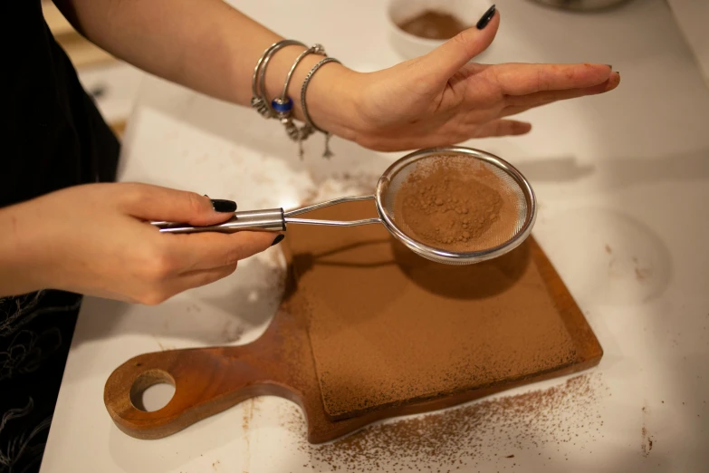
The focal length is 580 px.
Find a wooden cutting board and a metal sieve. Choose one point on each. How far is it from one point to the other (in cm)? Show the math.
Wooden cutting board: pixel (358, 347), depth ≈ 33.7 cm
Metal sieve: pixel (388, 212), depth ≈ 34.7 cm
Difference across the image ≈ 8.0 cm
Depth difference = 34.7 - 33.7 = 1.0 cm
Distance = √(difference across the image² + depth difference²) = √(8.0² + 1.0²) = 8.1 cm
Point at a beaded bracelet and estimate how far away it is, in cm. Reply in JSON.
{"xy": [288, 103], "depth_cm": 37.9}
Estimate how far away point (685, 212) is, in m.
0.401
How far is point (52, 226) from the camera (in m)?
0.256
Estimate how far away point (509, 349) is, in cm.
33.6
